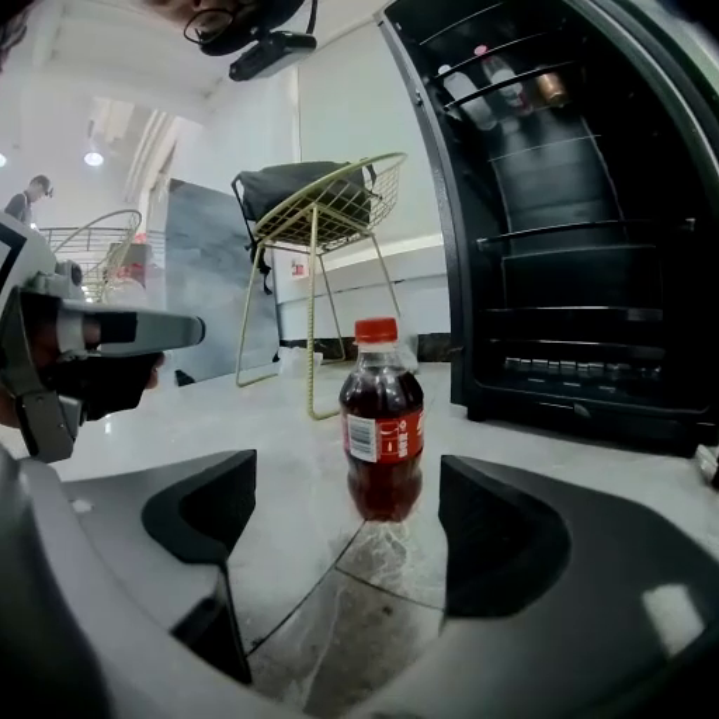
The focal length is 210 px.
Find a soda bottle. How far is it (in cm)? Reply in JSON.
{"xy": [381, 398], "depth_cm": 12.8}
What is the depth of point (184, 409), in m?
0.439
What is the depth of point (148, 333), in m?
0.110
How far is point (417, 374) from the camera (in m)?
0.593
